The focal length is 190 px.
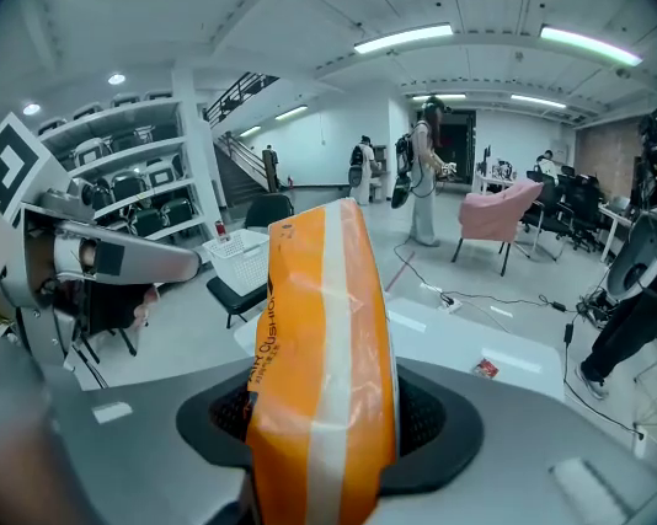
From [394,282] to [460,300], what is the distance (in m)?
0.53

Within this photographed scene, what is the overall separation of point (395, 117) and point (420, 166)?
10.376ft

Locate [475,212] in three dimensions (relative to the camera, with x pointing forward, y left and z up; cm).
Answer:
(133.9, -127.0, 43.7)

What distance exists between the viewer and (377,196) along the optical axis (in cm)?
410.6

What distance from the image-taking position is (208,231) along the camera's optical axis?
2.06 metres

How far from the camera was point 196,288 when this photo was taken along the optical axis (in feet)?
5.41

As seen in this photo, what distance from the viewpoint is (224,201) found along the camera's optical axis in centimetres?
388.6

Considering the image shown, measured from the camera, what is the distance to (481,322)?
973 mm

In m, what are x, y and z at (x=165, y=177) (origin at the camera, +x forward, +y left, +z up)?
(1.358, 1.574, 0.827)

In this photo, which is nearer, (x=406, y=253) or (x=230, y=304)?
(x=230, y=304)

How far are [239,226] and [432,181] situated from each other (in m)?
2.60

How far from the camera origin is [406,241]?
2136mm

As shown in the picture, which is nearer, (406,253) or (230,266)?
(230,266)

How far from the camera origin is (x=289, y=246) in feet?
0.35

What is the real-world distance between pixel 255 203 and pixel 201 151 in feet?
5.15

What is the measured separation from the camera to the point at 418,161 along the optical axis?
5.346 feet

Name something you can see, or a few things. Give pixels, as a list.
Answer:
- orange bag [320, 374]

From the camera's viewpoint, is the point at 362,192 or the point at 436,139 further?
the point at 362,192
